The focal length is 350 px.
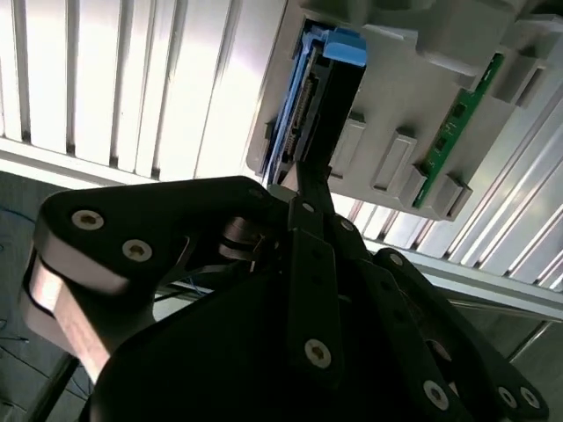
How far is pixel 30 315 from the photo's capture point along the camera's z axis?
8.5cm

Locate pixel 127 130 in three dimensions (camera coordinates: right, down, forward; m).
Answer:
(-0.139, -0.071, 0.313)

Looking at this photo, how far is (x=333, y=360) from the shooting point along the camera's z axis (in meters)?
0.07

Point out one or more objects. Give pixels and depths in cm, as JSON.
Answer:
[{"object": "disk", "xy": [299, 97], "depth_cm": 15.0}, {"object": "grey fixture tray", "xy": [413, 88], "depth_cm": 28.4}]

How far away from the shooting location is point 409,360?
0.238 ft

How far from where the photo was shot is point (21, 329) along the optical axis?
5.343ft

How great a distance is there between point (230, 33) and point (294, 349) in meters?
0.27

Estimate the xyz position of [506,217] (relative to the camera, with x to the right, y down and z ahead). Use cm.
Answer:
(23.1, 0.9, 35.3)

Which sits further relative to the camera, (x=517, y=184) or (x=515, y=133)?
(x=517, y=184)

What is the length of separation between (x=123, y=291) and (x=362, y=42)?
0.12 metres

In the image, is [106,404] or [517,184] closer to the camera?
[106,404]

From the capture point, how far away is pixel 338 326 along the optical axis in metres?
0.07

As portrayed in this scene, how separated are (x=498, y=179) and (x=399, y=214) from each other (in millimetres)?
97

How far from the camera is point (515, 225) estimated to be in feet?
1.17

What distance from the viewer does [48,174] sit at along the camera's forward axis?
335 mm

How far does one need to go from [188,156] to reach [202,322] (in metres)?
0.28

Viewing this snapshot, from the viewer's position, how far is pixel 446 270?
39.0cm

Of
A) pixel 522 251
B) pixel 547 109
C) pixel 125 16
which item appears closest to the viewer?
pixel 125 16
